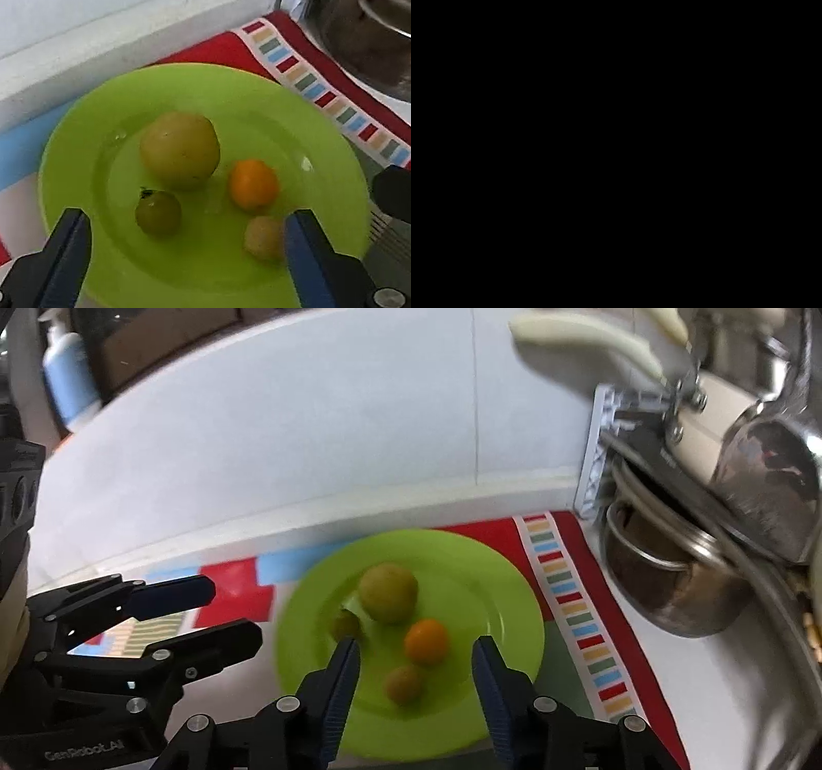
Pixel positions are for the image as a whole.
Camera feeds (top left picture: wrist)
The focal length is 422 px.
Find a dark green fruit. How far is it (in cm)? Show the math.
Location: (159, 212)
Opposite edges: (135, 214), (181, 214)
Size in the image = 181 - 135 = 46 px
True size ≈ 2.7 cm
Distance = focal length × true size / size in the image = 422 × 2.7 / 46 = 24.8 cm
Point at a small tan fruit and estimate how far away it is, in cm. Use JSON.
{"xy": [263, 236], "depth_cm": 23.5}
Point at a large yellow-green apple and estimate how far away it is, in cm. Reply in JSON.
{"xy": [180, 150], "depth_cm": 25.1}
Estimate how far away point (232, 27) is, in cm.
40.1
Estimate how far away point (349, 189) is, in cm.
27.7
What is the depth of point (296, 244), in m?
0.11
